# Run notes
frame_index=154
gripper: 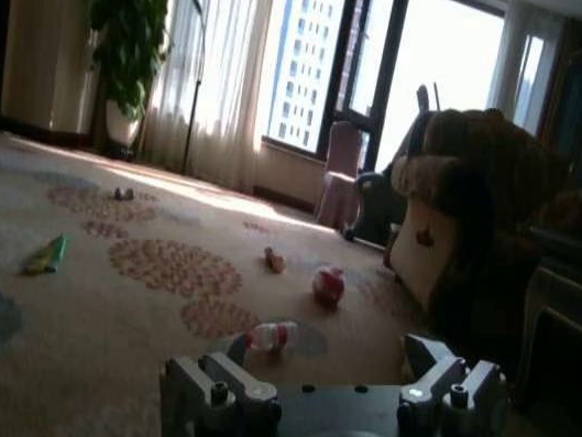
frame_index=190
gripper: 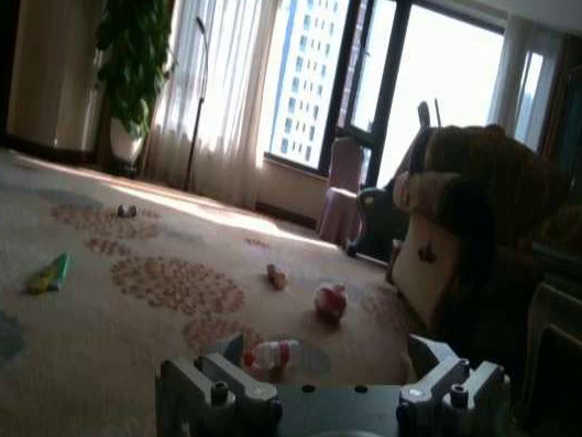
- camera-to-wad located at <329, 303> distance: 1.6 metres
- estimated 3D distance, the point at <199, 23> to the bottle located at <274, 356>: 3.5 metres
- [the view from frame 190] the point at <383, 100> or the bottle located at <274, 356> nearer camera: the bottle located at <274, 356>
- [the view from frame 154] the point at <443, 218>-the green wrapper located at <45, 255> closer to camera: the green wrapper located at <45, 255>
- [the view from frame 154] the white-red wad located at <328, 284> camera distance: 1.6 metres
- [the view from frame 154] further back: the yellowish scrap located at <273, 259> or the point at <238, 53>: the point at <238, 53>
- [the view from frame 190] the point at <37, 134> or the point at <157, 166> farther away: the point at <157, 166>
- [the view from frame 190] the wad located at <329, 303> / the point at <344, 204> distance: 2.1 metres
